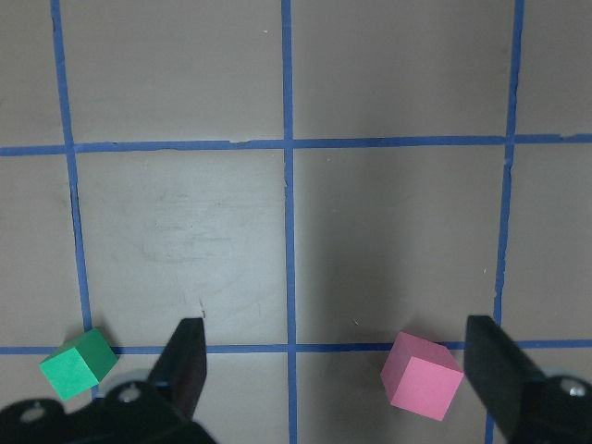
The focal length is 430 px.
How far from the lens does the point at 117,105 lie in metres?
0.454

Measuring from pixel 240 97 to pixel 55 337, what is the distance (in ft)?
1.148

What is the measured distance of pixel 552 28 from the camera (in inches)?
17.27

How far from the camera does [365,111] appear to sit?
454 millimetres

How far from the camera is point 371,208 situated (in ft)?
1.549

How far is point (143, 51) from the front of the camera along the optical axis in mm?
444

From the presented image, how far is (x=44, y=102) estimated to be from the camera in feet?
1.489

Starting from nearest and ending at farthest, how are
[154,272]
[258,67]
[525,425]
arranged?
1. [525,425]
2. [258,67]
3. [154,272]

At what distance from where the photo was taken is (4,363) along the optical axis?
0.508 metres

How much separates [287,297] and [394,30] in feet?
1.006

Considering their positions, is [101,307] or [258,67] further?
[101,307]

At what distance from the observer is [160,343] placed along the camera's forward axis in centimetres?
50.2

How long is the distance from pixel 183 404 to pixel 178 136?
1.255ft

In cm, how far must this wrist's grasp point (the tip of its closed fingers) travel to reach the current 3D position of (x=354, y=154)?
32.5

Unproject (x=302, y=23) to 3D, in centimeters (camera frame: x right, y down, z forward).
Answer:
(-0.1, -20.0, 43.8)

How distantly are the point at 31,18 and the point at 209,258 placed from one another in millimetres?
307

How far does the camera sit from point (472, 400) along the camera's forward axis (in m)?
0.513

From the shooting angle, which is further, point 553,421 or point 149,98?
point 149,98

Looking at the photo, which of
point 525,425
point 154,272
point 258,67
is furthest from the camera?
point 154,272

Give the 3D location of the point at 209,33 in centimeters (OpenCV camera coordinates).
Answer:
(-9.6, -19.1, 44.1)

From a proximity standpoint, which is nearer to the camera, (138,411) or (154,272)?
(138,411)

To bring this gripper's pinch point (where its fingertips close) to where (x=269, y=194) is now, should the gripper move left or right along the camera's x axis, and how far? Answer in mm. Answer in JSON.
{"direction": "left", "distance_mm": 48}

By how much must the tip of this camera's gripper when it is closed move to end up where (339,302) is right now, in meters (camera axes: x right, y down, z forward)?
(0.029, 0.054, 0.332)

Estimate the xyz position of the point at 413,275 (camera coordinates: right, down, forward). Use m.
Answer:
(0.124, 0.061, 0.485)

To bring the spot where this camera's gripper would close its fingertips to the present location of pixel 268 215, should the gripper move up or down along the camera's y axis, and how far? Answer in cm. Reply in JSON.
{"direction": "up", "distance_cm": 4.4}

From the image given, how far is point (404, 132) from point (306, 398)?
0.326m

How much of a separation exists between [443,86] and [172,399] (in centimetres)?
42.5
